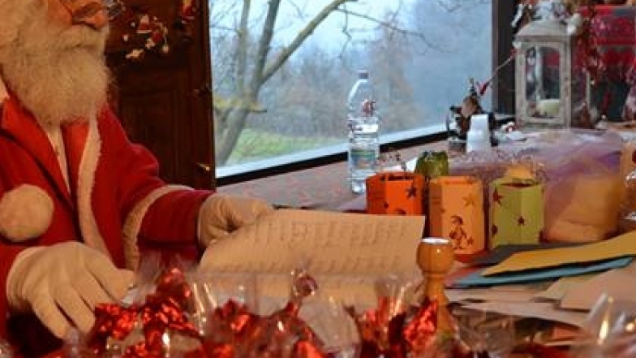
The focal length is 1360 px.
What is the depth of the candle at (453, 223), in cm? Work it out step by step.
Edge pixels: (459, 175), (459, 260)
True span ≈ 12.4 cm
Span in the image = 260 - 175 = 85 px
Distance = focal length · true span / span in the image = 1360 · 12.4 / 85 = 198.4 cm
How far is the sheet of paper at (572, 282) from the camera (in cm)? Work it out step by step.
Edge pixels: (537, 295), (602, 274)
True span ≈ 8.5 cm
Span in the image = √((602 - 537)² + (295 - 274)²) = 68 px
Distance = focal length · true span / span in the image = 1360 · 8.5 / 68 = 170.0 cm
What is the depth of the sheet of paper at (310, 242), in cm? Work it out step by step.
Edge pixels: (204, 251), (415, 256)
True span ≈ 27.7 cm
Span in the image = √((415 - 204)² + (256 - 251)²) = 211 px
Distance = focal length · true span / span in the image = 1360 · 27.7 / 211 = 178.5 cm
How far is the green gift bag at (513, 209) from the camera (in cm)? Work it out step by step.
Edge pixels: (515, 179), (515, 246)
True span ≈ 9.8 cm
Span in the image = 246 - 179 = 67 px
Distance = focal length · true span / span in the image = 1360 · 9.8 / 67 = 198.9 cm
